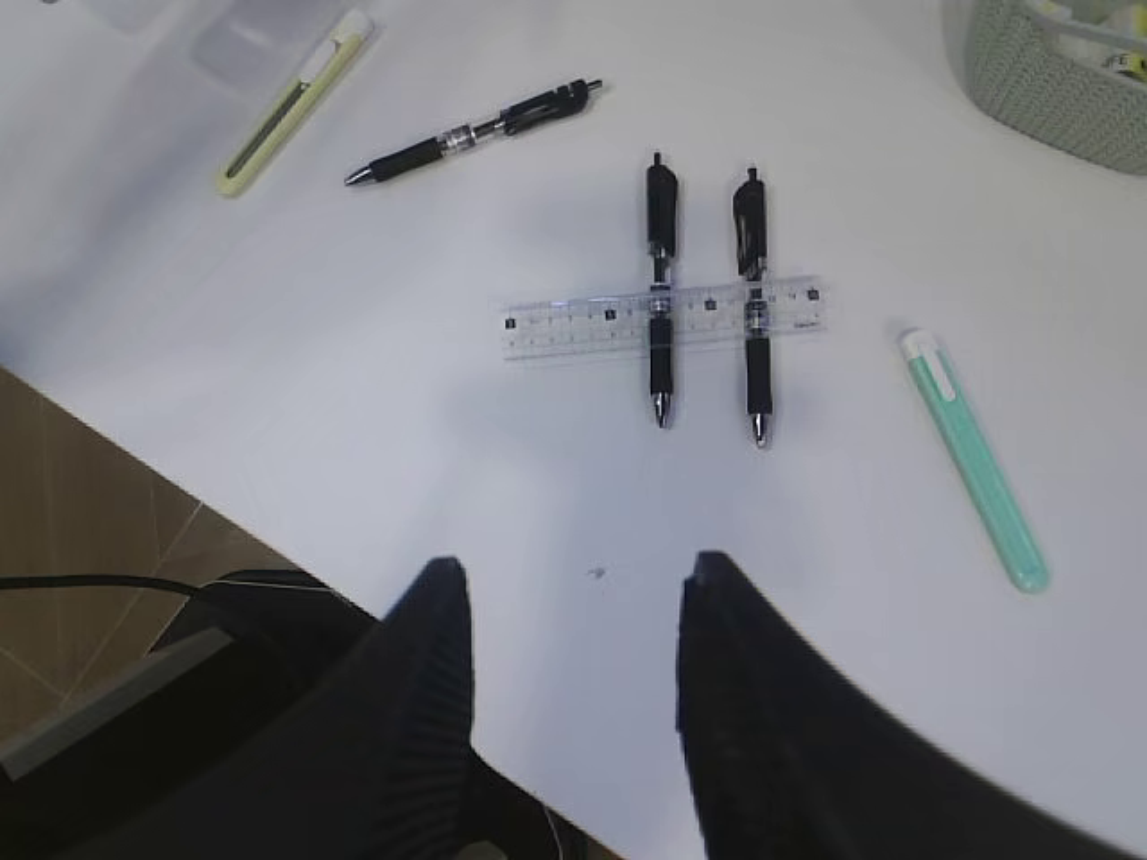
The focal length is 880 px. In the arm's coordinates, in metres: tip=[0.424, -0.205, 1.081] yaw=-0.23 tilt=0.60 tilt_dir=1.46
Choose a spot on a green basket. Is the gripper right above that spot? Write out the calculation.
Green basket: at (1085, 111)
Spot straight below the gripper: (611, 557)
Gap right in the picture ≈ 0.225 m
Gap up in the picture ≈ 0.202 m
Picture right, in the arm's axes = (cos(yaw), sin(yaw)) = (cos(-0.23), sin(-0.23)) = (0.974, -0.228)
Picture up, in the arm's axes = (-sin(yaw), cos(yaw)) = (0.228, 0.974)
Move = gap right · picture right + gap up · picture up = 0.225 · (0.974, -0.228) + 0.202 · (0.228, 0.974) = (0.265, 0.145) m
New position = tip + move = (0.424, -0.205) + (0.265, 0.145) = (0.689, -0.060) m
Distance to move = √(0.265² + 0.145²) = 0.302 m
Lined up (within 0.02 m)? 0.302 ≥ 0.02, so no
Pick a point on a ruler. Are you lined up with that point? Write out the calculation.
Ruler: at (606, 323)
Spot straight below the gripper: (611, 557)
Gap right in the picture ≈ 0.001 m
Gap up in the picture ≈ 0.116 m
Picture right, in the arm's axes = (cos(yaw), sin(yaw)) = (cos(-0.23), sin(-0.23)) = (0.974, -0.228)
Picture up, in the arm's axes = (-sin(yaw), cos(yaw)) = (0.228, 0.974)
Move = gap right · picture right + gap up · picture up = 0.001 · (0.974, -0.228) + 0.116 · (0.228, 0.974) = (0.027, 0.113) m
New position = tip + move = (0.424, -0.205) + (0.027, 0.113) = (0.451, -0.092) m
Distance to move = √(0.027² + 0.113²) = 0.116 m
Lined up (within 0.02 m)? 0.116 ≥ 0.02, so no
